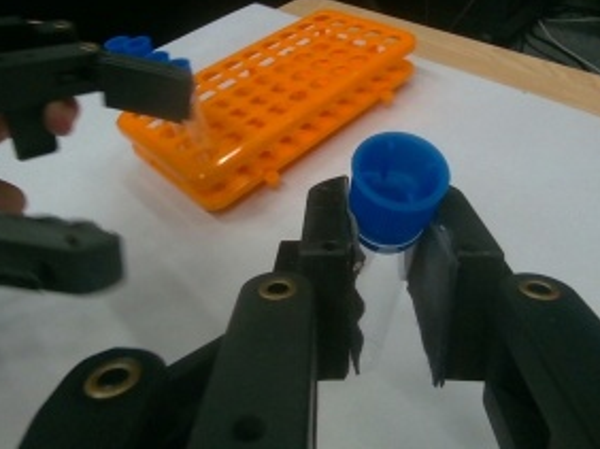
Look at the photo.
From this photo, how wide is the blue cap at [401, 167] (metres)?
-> 0.017 meters.
